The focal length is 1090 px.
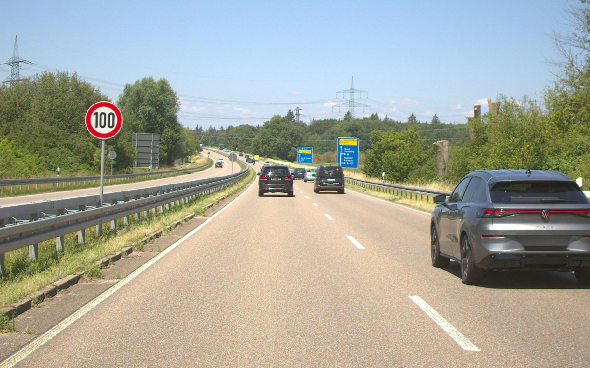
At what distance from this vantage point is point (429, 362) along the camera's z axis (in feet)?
28.2

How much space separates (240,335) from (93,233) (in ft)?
35.2

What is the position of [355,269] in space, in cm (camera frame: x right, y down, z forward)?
(92, 128, 1650)

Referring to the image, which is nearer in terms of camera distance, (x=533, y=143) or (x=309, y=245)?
(x=309, y=245)

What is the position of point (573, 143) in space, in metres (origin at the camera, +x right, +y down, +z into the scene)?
(10.18, -1.49, 39.89)

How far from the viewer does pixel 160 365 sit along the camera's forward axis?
8.38 metres

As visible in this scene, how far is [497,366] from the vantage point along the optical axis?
8443 millimetres

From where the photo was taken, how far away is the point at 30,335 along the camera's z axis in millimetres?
9835

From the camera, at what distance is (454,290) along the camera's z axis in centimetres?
1377

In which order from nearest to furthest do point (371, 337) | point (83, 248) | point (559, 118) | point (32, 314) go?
point (371, 337) → point (32, 314) → point (83, 248) → point (559, 118)

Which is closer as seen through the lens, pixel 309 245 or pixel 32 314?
pixel 32 314

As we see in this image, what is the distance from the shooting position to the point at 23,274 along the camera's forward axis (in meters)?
13.9

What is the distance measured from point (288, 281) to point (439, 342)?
5.28 m

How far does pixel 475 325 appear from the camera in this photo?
10.6 m

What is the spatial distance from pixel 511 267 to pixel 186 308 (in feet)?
12.8

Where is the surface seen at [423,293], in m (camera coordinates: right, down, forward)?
(1.57, 1.33, 13.34)

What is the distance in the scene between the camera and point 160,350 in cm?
903

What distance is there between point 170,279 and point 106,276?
0.86m

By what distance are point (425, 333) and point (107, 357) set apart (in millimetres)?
3048

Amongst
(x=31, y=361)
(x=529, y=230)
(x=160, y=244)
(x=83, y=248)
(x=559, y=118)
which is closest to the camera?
(x=31, y=361)

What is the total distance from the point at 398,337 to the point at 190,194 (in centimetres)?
2786

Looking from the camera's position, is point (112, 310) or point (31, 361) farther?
point (112, 310)

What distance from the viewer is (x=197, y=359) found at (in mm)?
8665
